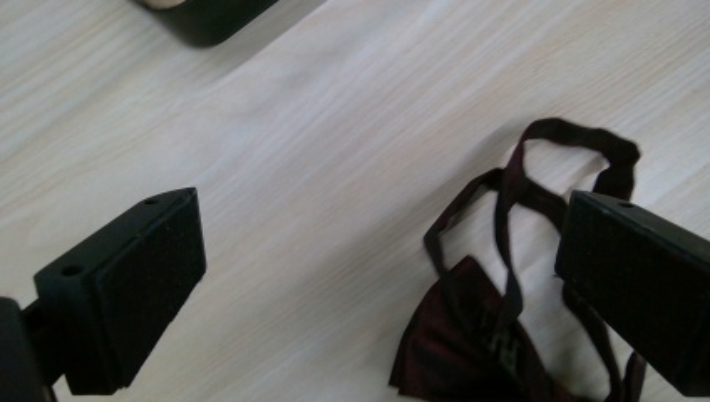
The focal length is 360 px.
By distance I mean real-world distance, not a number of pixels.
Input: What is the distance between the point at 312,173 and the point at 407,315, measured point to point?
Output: approx. 7.3 centimeters
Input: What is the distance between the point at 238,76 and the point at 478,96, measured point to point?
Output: approx. 10.6 centimeters
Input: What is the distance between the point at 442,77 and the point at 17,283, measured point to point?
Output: approx. 21.0 centimeters
